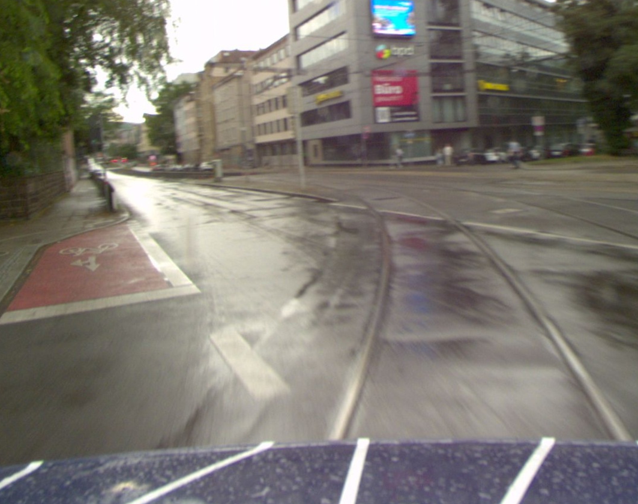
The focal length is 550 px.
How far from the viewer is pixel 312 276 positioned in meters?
7.94

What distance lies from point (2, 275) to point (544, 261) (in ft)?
27.3

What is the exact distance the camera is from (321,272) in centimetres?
810

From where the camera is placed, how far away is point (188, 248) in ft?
36.6

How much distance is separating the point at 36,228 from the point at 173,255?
8025 mm

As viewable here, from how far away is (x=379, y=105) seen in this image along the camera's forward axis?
4477cm

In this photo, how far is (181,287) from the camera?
783cm

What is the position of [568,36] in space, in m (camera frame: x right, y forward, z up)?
(14.74, 29.38, 12.54)

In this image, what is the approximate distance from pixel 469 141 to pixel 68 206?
37835mm

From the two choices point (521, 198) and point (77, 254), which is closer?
point (77, 254)

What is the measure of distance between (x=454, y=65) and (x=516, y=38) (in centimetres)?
1268

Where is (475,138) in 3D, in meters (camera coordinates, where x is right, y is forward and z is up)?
(17.37, 57.53, 12.39)

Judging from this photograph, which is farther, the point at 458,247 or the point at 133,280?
the point at 458,247

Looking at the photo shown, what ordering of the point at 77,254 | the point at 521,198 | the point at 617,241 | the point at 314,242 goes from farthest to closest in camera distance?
1. the point at 521,198
2. the point at 77,254
3. the point at 314,242
4. the point at 617,241

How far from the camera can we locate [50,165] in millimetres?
25730

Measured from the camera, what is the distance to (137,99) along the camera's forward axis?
21702 millimetres

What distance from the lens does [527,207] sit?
1405 centimetres

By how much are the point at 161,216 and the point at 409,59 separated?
111 feet

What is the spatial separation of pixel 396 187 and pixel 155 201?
34.4 feet

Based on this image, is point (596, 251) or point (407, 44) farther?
point (407, 44)

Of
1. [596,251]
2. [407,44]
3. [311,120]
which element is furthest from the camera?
[311,120]

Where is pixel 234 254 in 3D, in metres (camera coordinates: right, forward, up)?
(-1.44, 10.01, 0.00)

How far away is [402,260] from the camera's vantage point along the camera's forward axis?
8.54m
